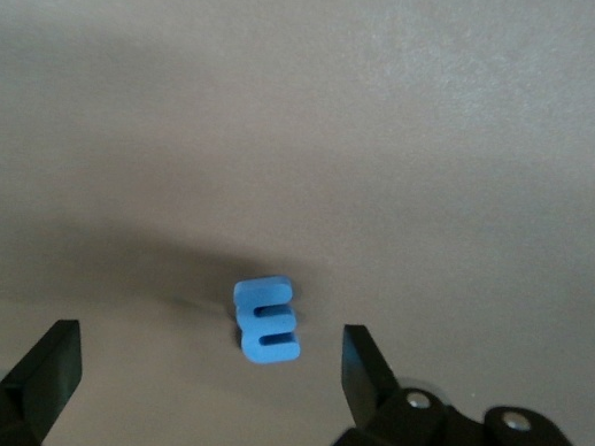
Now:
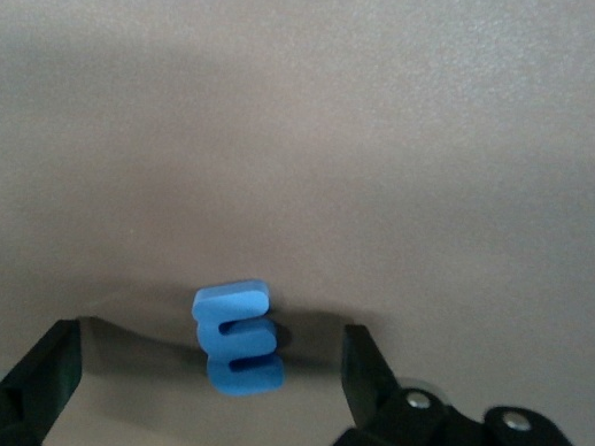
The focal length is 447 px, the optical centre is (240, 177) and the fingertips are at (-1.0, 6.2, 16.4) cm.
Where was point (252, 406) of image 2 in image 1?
[275, 369]
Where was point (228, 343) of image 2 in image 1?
[259, 323]
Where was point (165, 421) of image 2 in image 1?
[202, 372]
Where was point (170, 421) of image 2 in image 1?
[206, 372]
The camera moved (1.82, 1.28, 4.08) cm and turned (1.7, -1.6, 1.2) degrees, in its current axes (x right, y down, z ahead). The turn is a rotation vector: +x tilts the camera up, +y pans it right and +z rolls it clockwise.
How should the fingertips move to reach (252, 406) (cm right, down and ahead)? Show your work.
Same point in image 1: (275, 369)
Lens distortion: small
Without the rotation = (275, 369) rotated by (-1.7, 1.6, -1.2) degrees = (292, 385)
Disparity in x = 292 - 252 = 40 px
Pixels from centre = 292 - 240 = 52 px
Depth = (focal length × move right - pixels from centre × move ahead) / disparity = (447 × 1.82 - 52 × 4.08) / 40 = (813.54 - 212.16) / 40 = 601.38 / 40 = 15.0 cm
Right of the camera = (x - centre x) × depth / focal length = (252 - 240) × 15.0 / 447 = 0.4 cm
Down from the camera = (y - centre y) × depth / focal length = (406 - 177) × 15.0 / 447 = 7.7 cm
Offset = (right, down, depth) - fingertips = (0.4, 7.7, 15.0) - (-1.0, 6.2, 16.4) = (1.4, 1.5, -1.4) cm
Between the fingers? maybe
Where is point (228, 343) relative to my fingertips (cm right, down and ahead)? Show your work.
Same point in image 1: (259, 323)
Lens distortion: small
Without the rotation = (259, 323) rotated by (-1.7, 1.6, -1.2) degrees = (275, 338)
Disparity in x = 275 - 228 = 47 px
Pixels from centre = 275 - 240 = 35 px
Depth = (focal length × move right - pixels from centre × move ahead) / disparity = (447 × 1.82 - 35 × 4.08) / 47 = (813.54 - 142.8) / 47 = 670.74 / 47 = 14.3 cm
Right of the camera = (x - centre x) × depth / focal length = (228 - 240) × 14.3 / 447 = -0.4 cm
Down from the camera = (y - centre y) × depth / focal length = (343 - 177) × 14.3 / 447 = 5.3 cm
Offset = (right, down, depth) - fingertips = (-0.4, 5.3, 14.3) - (-1.0, 6.2, 16.4) = (0.6, -0.9, -2.1) cm
Between the fingers? maybe
